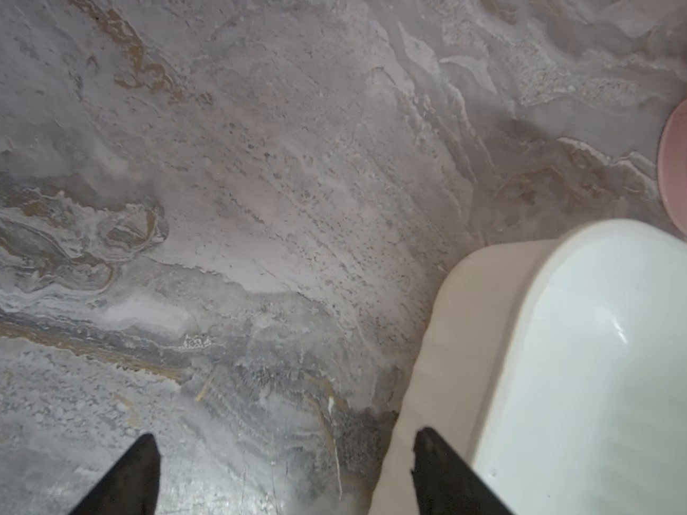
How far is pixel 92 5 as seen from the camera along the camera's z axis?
131 millimetres

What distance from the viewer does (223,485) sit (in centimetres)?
16.2

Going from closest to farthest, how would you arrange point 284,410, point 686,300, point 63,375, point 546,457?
point 63,375 → point 284,410 → point 686,300 → point 546,457

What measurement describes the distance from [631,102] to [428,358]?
0.653 ft

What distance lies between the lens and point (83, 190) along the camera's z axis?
13.3 centimetres

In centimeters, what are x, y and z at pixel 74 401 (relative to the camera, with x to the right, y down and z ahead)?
(-11.4, 5.7, 13.6)

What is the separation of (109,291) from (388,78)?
16.3 centimetres

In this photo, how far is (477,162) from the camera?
0.206 meters

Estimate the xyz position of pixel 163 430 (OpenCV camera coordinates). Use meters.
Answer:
(-0.081, 0.072, 0.150)

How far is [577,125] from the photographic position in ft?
0.756

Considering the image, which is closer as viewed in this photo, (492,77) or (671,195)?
(492,77)

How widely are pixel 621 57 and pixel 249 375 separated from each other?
27.8 centimetres

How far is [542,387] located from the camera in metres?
0.225

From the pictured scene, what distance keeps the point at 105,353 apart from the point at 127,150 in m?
0.082

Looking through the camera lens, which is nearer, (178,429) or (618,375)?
(178,429)

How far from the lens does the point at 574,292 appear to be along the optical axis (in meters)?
0.230

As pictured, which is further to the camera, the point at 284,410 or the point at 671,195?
the point at 671,195

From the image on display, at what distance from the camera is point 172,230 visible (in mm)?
147

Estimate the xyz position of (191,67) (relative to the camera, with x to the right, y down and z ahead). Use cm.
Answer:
(-6.8, -8.0, 14.7)

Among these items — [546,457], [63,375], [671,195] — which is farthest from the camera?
[671,195]

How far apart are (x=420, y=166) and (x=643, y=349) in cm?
17.9

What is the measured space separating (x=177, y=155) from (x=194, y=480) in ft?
0.454

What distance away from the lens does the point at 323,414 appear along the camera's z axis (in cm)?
17.9
